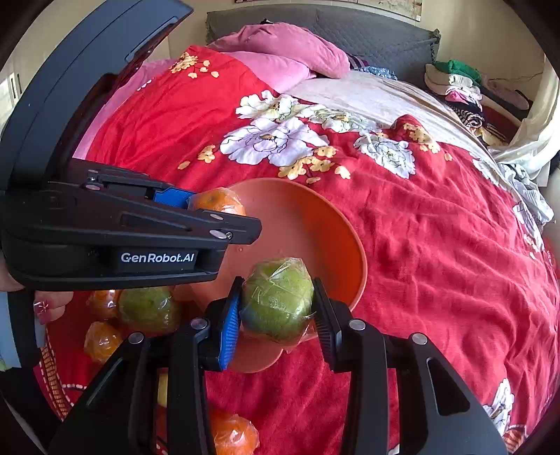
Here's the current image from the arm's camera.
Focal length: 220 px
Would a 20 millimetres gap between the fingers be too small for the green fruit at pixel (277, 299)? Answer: Yes
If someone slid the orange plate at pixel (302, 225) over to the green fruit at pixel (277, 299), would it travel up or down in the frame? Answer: down
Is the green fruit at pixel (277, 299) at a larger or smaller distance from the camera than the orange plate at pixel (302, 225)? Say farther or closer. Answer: closer
